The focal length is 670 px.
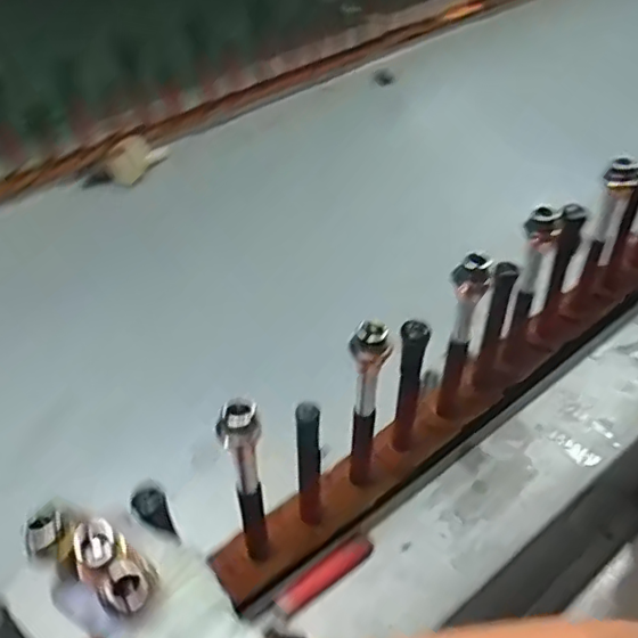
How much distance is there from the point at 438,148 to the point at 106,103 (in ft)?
2.632

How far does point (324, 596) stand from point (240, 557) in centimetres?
7.2

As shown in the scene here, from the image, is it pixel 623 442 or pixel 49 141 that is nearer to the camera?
pixel 623 442

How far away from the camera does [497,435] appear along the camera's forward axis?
627 millimetres

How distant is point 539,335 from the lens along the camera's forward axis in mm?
690

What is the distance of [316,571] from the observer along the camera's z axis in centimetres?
51.3

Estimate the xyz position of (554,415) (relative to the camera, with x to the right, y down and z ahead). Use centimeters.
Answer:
(22.7, 9.3, 64.7)

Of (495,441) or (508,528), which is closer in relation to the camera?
(508,528)

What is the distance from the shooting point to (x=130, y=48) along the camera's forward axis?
3.298ft

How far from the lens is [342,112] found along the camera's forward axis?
160.7 centimetres

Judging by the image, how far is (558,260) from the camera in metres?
0.657

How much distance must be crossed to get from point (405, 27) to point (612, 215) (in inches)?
37.02

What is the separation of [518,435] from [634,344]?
7.28 inches

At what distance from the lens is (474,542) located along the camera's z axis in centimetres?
54.6

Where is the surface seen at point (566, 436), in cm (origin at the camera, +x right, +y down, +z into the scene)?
(23.1, 11.0, 62.6)

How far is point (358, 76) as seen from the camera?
1.402 metres

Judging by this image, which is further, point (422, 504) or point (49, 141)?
point (49, 141)

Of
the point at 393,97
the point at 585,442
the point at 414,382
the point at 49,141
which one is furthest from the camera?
the point at 393,97

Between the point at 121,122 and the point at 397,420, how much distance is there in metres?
0.697

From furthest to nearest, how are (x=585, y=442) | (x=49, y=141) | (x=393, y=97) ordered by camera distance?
(x=393, y=97) → (x=49, y=141) → (x=585, y=442)

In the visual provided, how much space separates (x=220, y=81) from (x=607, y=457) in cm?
89.8

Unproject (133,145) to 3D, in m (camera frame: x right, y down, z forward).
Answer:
(-0.273, -0.256, 0.989)

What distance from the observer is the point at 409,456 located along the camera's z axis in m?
0.600
